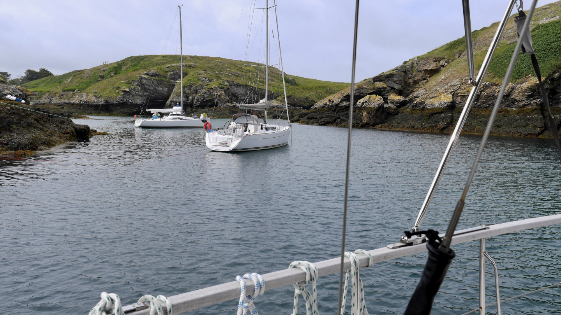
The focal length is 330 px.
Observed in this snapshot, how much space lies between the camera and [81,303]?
243 inches

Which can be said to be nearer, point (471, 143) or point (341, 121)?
point (471, 143)

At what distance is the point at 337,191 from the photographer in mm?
14758

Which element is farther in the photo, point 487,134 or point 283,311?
point 283,311

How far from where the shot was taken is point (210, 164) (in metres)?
21.3

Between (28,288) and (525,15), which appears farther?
(28,288)

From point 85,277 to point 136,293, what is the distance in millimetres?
1398

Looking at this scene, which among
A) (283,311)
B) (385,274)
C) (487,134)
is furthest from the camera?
(385,274)

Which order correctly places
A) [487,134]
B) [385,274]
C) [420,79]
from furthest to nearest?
[420,79] → [385,274] → [487,134]

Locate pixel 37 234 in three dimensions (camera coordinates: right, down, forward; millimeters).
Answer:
(-6722, 2143, 9242)

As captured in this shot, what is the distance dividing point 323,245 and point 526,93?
4263 cm

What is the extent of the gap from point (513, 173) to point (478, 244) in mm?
12026

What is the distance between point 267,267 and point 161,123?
46559 mm

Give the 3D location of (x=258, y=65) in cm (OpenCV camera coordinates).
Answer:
(-195, -827, 3006)

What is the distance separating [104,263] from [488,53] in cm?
835

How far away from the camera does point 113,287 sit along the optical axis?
671 cm

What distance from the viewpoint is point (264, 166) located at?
2089 cm

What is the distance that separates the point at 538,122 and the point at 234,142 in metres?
35.3

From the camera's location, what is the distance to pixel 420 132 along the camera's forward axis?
45.6 meters

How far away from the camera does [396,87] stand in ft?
194

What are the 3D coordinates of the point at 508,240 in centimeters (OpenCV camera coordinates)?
(645, 236, 941)

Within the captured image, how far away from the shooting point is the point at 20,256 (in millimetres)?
7906

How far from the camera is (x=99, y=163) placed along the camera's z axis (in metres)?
20.0
